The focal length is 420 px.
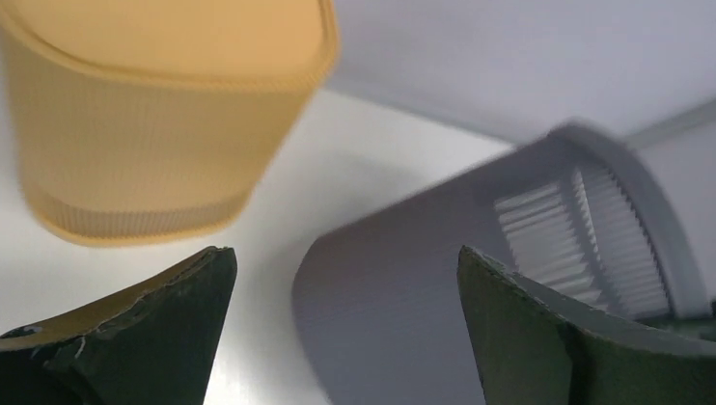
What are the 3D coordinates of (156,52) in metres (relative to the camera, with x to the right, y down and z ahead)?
(-0.108, -0.080, 0.222)

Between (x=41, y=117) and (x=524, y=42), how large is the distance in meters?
0.635

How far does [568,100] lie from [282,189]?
1.912 ft

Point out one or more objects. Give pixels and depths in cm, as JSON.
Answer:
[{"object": "orange bin", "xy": [154, 110], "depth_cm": 24.4}]

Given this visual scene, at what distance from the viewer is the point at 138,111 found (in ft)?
0.793

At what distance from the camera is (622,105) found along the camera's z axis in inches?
33.21

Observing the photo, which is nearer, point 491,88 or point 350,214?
point 350,214

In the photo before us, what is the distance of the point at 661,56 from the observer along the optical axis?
0.709 m

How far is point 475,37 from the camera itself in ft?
2.095

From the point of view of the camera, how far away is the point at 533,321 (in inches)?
3.48

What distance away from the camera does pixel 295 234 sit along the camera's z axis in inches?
22.23

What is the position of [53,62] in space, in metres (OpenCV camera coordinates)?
(-0.151, -0.069, 0.203)

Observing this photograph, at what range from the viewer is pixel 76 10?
0.206 meters

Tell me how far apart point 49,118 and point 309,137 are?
400 mm

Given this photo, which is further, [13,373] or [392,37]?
[392,37]

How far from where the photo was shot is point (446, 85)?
73.9 centimetres

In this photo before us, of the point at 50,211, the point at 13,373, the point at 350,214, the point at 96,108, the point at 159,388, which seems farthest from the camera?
the point at 350,214

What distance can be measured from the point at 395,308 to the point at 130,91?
0.250 meters
